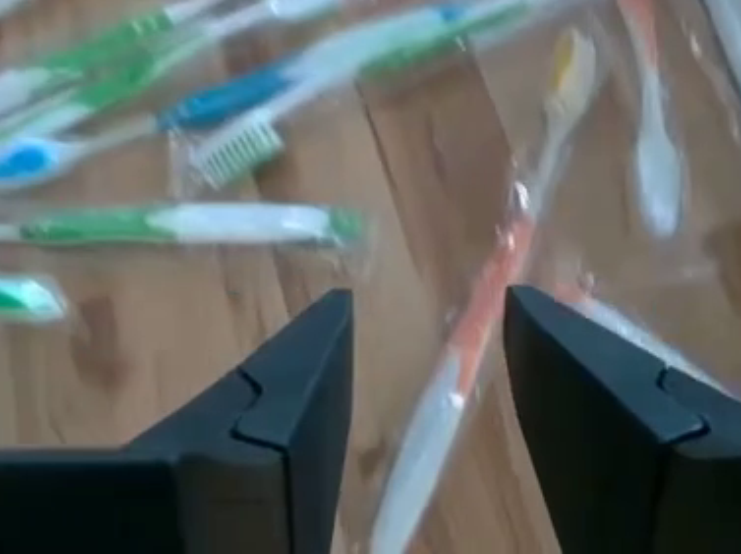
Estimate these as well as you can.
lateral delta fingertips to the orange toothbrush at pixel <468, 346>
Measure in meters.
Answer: 0.017 meters right
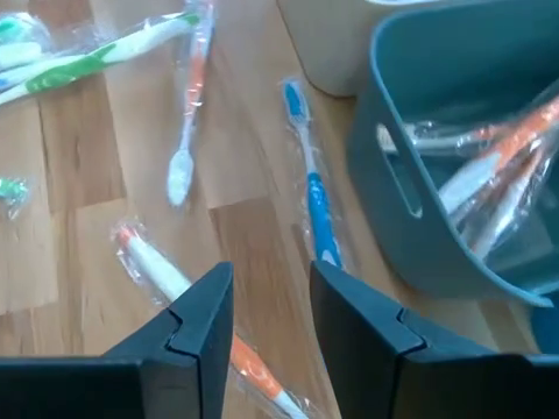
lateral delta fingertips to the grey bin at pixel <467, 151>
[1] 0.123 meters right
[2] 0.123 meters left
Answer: [1]
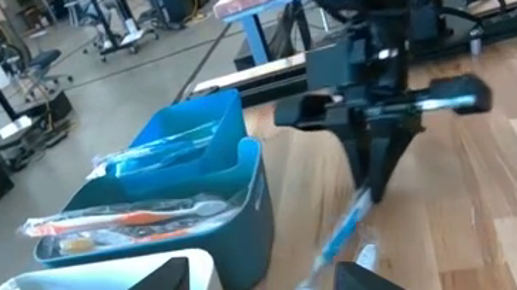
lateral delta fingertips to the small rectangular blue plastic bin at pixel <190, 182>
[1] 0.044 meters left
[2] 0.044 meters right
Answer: [1]
